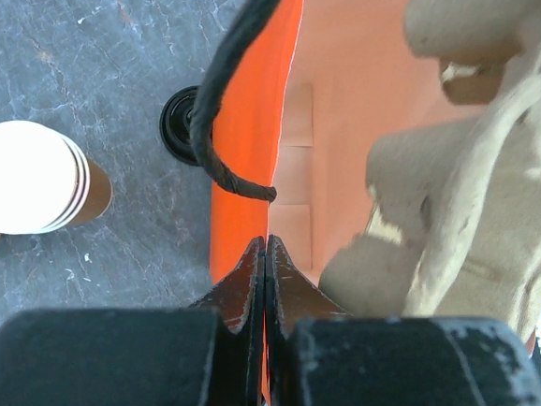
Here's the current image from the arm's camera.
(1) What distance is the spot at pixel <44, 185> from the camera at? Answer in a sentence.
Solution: The spot at pixel <44, 185> sits 279 mm from the camera.
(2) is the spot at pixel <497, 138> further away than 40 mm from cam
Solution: yes
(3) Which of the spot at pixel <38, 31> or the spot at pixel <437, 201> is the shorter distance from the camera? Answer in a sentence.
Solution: Weighing the spot at pixel <38, 31> against the spot at pixel <437, 201> for camera distance, the nearer is the spot at pixel <437, 201>.
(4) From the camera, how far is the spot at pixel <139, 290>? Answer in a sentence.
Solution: The estimated depth of the spot at pixel <139, 290> from the camera is 390 mm.
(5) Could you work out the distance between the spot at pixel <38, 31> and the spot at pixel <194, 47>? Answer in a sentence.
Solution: The 3D distance between the spot at pixel <38, 31> and the spot at pixel <194, 47> comes to 176 mm.
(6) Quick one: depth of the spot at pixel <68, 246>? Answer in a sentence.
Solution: The estimated depth of the spot at pixel <68, 246> from the camera is 390 mm.
